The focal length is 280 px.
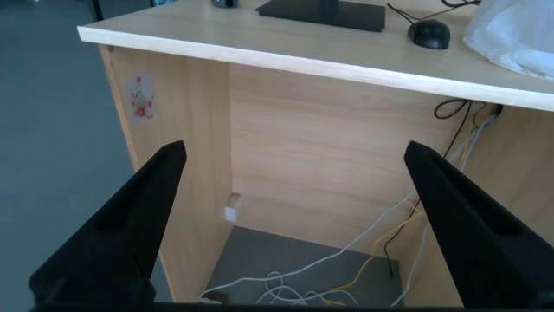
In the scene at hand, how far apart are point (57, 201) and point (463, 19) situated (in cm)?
169.9

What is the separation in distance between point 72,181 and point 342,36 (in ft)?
4.952

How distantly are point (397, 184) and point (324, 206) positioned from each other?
306 millimetres

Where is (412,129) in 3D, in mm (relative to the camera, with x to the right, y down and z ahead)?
(448, -109, 911)

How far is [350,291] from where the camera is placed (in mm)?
1157

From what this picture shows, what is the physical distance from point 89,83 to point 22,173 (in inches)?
31.19

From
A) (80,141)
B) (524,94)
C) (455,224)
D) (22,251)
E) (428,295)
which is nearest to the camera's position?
(455,224)

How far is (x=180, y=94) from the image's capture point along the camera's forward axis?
1.973 ft

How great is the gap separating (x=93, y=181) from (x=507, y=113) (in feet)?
5.533

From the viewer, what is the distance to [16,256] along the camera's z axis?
1.124 metres

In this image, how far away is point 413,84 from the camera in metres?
0.277

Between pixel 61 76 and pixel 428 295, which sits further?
pixel 61 76

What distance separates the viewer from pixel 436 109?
861 mm

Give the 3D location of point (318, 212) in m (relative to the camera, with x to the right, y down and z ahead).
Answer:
(0.187, 0.215, 1.209)

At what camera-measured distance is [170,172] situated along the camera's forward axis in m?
0.114

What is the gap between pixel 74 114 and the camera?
169.2 centimetres

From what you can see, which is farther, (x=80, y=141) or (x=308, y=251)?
(x=80, y=141)

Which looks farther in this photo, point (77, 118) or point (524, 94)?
point (77, 118)

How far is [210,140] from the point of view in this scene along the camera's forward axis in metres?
0.864

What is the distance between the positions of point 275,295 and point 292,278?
0.099m

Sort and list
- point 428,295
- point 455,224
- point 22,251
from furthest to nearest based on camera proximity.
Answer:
point 22,251
point 428,295
point 455,224

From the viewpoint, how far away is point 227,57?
30.1cm

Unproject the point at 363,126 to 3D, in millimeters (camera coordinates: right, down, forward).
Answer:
(295, -121, 940)
